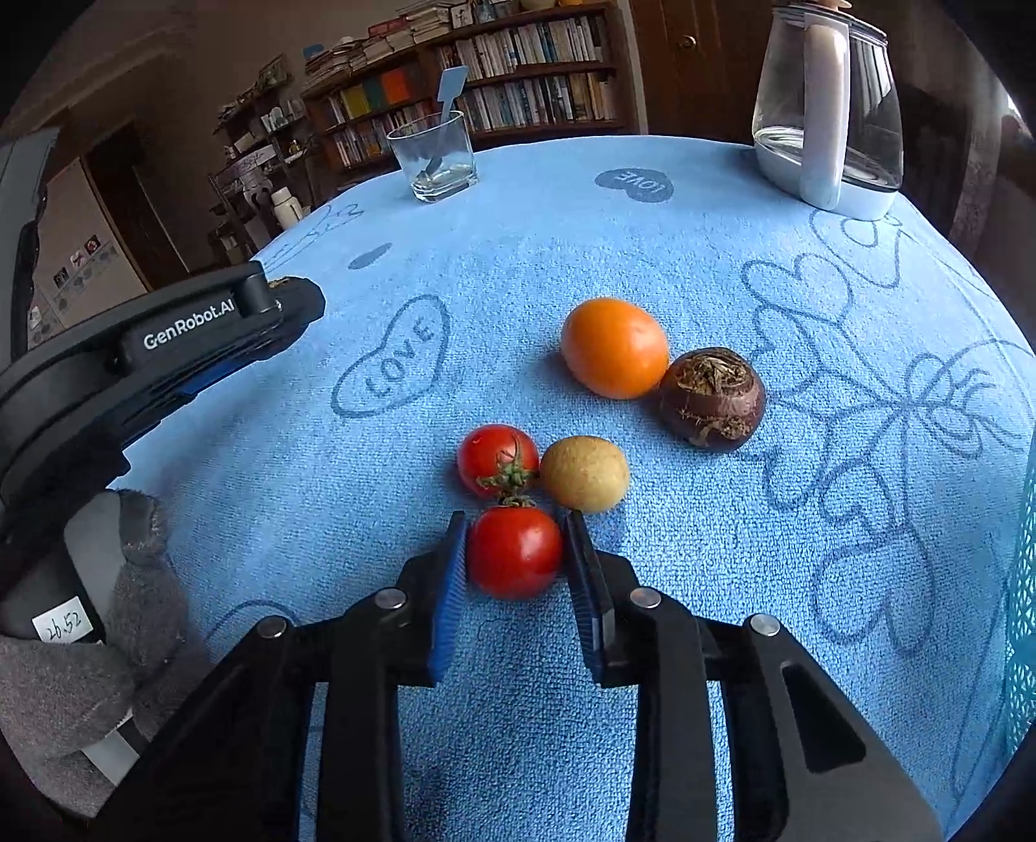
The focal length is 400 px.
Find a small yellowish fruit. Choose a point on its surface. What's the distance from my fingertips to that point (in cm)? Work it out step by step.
Where the fingertips would meet: pixel (517, 533), depth ≈ 12.9 cm
Small yellowish fruit: pixel (585, 473), depth ≈ 11.3 cm
Forward = object depth - fingertip depth = 11.3 - 12.9 = -1.6 cm
Right of the fingertips ≈ 1.9 cm
Down from the fingertips ≈ -2.2 cm
Total distance = √(forward² + right² + down²) = √((-1.6)² + 1.9² + (-2.2)²) = 3.3 cm
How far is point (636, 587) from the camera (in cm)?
8.1
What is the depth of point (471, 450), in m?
0.126
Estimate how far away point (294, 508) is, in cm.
14.9
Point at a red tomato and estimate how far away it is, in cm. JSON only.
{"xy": [515, 552], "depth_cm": 10.2}
